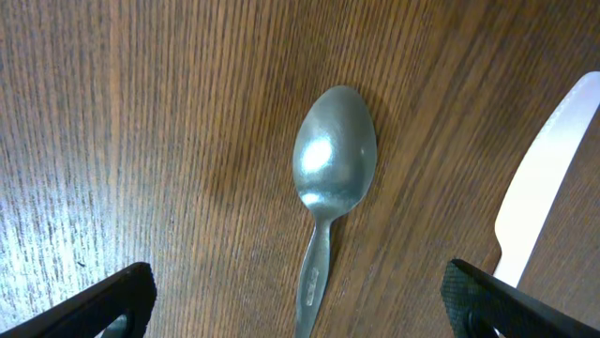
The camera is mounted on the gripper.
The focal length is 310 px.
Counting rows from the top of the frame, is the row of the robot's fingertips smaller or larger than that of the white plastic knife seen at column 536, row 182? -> Larger.
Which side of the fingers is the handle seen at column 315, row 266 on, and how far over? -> Right: 0.7 cm.
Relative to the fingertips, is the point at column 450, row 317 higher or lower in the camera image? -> Lower.
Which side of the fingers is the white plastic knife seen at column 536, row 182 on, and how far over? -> Right: 10.4 cm.
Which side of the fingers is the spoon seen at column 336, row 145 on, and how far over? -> Right: 1.2 cm.
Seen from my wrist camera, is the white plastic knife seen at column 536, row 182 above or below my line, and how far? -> Up: 0.9 cm.
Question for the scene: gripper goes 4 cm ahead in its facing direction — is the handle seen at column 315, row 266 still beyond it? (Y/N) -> N.
